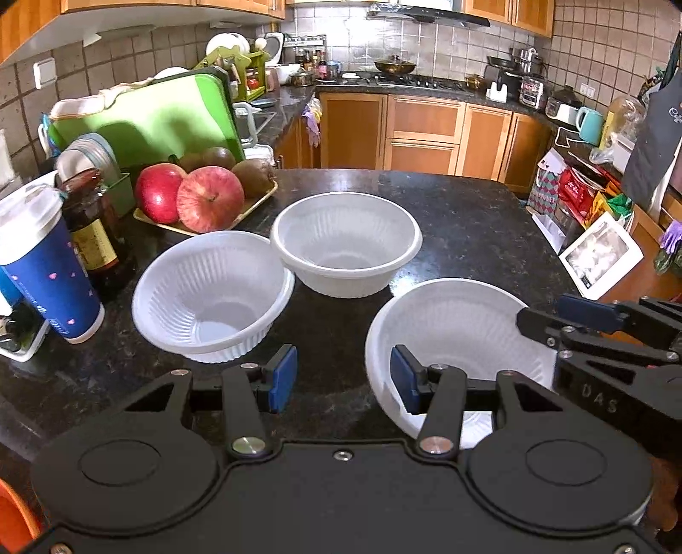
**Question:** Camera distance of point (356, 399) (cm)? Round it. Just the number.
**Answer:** 23

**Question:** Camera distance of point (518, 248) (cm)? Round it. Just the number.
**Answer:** 37

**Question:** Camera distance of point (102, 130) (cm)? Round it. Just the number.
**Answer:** 43

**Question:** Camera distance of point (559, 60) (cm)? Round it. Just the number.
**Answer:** 176

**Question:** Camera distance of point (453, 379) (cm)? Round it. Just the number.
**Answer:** 9

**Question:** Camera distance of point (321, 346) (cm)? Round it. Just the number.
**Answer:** 27

